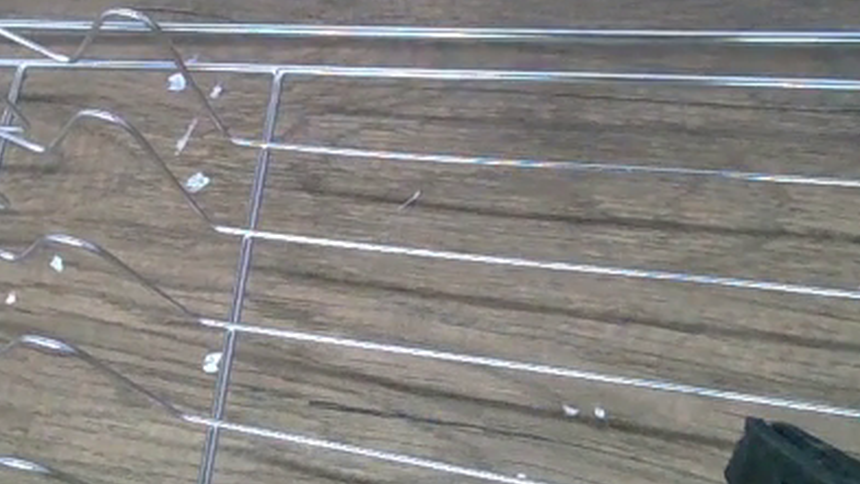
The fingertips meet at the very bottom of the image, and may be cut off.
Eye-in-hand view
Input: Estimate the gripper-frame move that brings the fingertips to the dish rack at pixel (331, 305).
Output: right by 0.1 in, down by 3.7 in, forward by 6.7 in
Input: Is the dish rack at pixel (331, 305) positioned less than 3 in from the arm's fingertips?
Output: no
